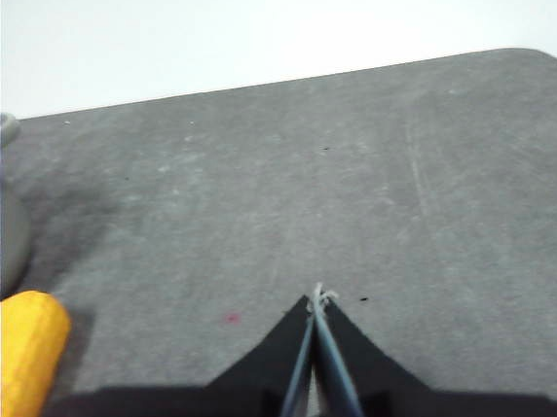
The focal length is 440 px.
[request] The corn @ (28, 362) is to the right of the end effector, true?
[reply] nope
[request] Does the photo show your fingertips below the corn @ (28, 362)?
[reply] Nope.
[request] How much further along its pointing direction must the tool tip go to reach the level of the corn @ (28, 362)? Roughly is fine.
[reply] I'd say 9 centimeters.
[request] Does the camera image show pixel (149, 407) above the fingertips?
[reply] Nope.
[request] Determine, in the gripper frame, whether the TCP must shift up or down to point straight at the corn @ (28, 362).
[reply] Move down.
